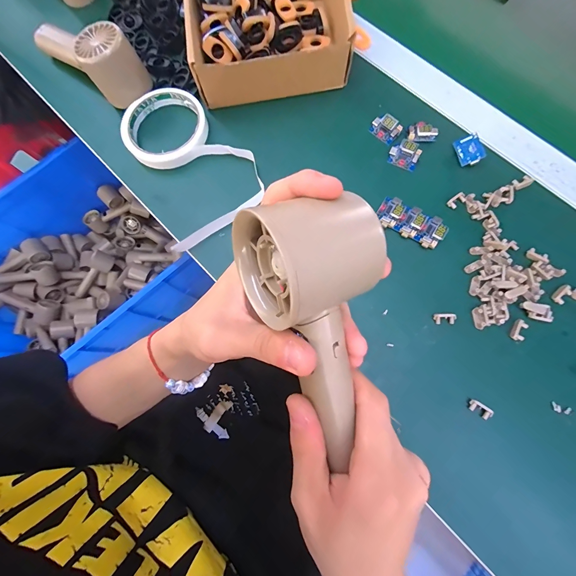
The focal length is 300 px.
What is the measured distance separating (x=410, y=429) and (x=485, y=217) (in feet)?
0.696

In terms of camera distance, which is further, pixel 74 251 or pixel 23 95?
pixel 74 251

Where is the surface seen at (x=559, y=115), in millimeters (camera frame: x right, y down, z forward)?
(631, -401, 701)

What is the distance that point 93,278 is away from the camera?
2.925ft

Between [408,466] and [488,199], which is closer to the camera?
[408,466]

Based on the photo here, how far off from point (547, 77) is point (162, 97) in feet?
4.600

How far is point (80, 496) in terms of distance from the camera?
23.5 centimetres

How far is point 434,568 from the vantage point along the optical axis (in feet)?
2.705

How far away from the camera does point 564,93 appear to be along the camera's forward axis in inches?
41.50

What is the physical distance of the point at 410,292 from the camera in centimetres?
28.9

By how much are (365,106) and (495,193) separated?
0.166m

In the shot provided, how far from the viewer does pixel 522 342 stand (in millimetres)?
267

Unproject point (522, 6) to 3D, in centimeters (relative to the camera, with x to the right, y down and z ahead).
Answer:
(79.7, -95.9, 102.3)

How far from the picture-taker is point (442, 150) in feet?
1.034

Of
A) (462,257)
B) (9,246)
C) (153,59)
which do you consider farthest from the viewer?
(9,246)

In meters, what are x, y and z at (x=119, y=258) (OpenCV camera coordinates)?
(-0.526, -0.094, 0.939)

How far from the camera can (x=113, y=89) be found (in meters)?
0.334

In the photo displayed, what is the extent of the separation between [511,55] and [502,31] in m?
0.091

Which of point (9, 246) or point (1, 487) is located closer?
point (1, 487)

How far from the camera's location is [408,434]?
0.258 meters

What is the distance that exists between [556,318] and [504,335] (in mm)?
48

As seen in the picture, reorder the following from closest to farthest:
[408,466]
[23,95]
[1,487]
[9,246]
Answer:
[408,466] → [1,487] → [23,95] → [9,246]

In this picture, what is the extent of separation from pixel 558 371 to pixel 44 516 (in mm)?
413
